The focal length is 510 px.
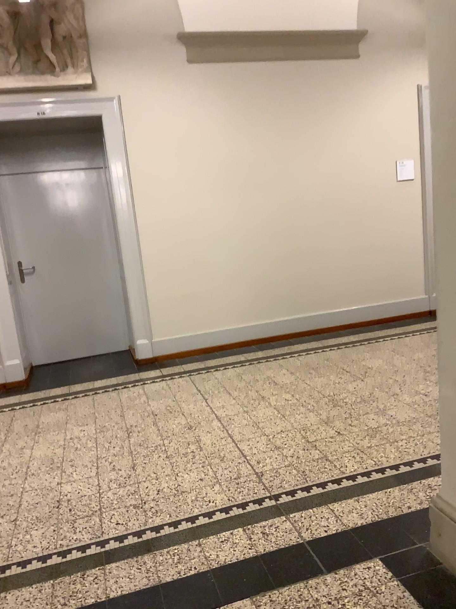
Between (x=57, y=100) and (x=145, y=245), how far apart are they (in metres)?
1.46

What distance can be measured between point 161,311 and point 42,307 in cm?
116

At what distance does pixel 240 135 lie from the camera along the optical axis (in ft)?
16.3

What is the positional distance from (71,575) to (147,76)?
13.5ft

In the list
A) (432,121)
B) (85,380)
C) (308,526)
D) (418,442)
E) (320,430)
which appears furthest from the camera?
(85,380)

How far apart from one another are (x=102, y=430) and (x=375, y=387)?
6.34 feet

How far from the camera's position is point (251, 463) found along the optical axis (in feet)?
8.92

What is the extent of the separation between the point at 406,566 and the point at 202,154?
13.0ft

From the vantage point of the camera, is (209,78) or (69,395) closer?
(69,395)

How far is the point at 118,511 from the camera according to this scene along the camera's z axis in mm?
2410

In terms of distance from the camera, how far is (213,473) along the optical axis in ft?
8.75

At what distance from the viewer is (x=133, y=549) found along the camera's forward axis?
2.13m

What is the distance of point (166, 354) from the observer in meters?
4.94

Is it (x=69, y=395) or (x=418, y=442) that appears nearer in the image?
(x=418, y=442)

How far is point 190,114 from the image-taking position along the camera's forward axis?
482 centimetres

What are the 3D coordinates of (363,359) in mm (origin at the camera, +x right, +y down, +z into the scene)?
(1165, 523, 4320)

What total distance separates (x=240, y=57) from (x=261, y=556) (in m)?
4.35

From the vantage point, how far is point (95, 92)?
452 cm

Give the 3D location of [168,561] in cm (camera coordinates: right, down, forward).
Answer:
(-23, 106, 203)

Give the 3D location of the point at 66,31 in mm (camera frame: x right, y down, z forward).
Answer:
(-1382, -2295, 4359)

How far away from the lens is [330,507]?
2.27m

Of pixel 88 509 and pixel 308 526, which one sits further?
pixel 88 509

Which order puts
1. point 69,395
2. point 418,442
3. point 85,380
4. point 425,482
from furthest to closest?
1. point 85,380
2. point 69,395
3. point 418,442
4. point 425,482
